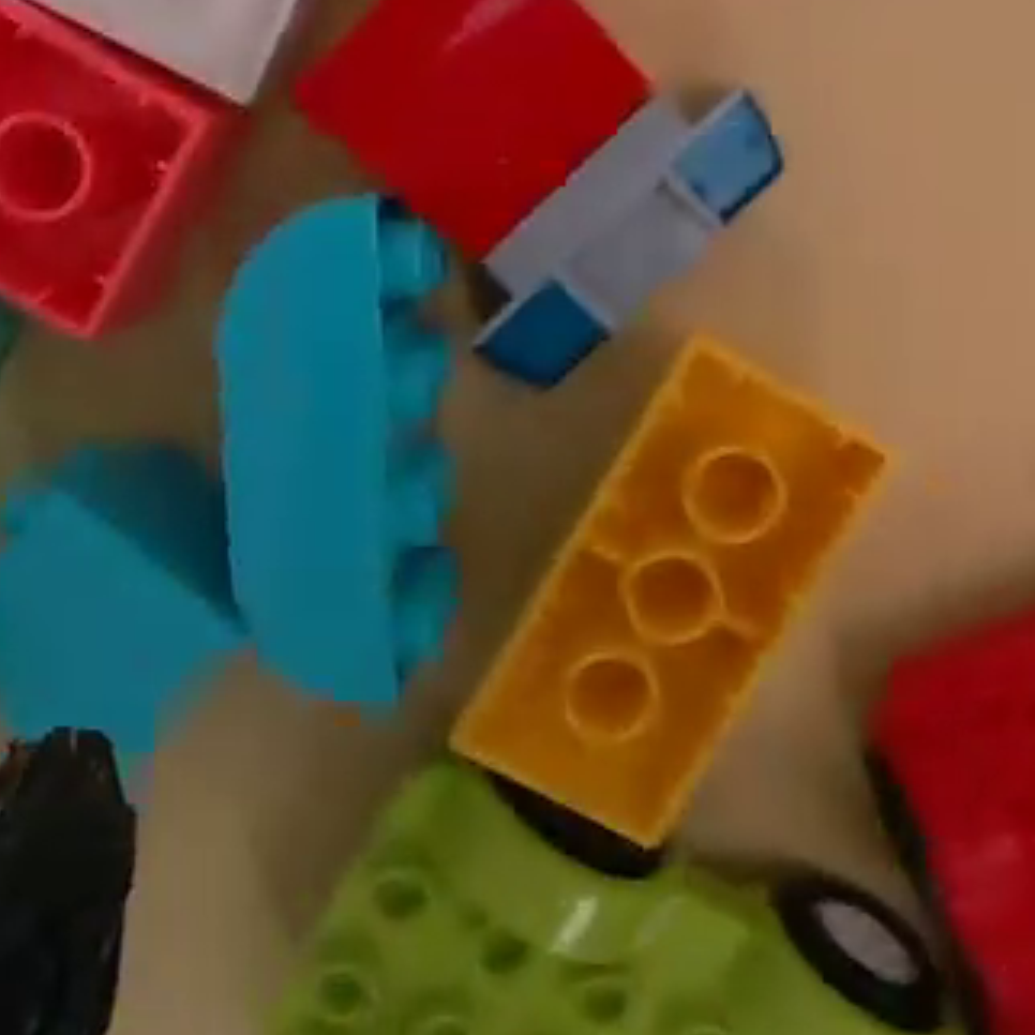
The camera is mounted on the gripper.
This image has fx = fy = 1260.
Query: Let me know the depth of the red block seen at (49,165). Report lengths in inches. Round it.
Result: 6 inches.
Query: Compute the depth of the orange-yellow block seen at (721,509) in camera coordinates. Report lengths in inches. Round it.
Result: 6 inches.
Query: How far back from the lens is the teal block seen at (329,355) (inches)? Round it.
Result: 6 inches.
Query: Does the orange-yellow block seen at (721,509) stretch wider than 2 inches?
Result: No.
